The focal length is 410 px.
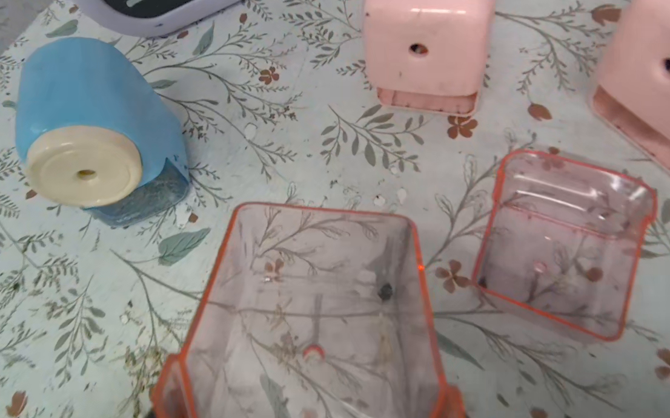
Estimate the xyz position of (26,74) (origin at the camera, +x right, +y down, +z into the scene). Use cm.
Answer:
(-15.4, -6.3, 18.9)

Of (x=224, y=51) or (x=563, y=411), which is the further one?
(x=224, y=51)

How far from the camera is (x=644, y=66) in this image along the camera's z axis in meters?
0.16

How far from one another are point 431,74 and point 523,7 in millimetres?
114

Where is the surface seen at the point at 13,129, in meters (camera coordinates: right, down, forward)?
(-0.252, -0.058, 0.297)

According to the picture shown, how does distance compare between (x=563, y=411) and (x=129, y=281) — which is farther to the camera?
(x=129, y=281)

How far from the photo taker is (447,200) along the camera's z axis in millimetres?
211

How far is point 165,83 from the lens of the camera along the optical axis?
0.29 metres

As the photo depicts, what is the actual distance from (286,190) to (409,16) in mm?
109

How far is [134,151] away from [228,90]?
98 millimetres

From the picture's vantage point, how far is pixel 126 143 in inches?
7.30

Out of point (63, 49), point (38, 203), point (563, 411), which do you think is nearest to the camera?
point (563, 411)

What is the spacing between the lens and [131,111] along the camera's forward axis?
192 mm

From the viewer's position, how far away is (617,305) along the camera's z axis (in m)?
0.18

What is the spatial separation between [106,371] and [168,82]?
183mm

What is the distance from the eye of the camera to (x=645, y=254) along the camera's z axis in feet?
0.61

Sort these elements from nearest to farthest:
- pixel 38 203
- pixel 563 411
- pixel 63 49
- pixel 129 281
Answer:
1. pixel 563 411
2. pixel 63 49
3. pixel 129 281
4. pixel 38 203

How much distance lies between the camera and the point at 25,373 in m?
0.21

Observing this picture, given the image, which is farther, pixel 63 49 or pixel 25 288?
pixel 25 288

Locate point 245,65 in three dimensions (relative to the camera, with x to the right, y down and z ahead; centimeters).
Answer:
(-6.4, -9.5, 27.8)

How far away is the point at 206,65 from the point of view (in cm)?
28.6

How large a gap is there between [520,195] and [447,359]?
0.269 ft

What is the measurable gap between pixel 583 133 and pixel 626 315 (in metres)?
0.08
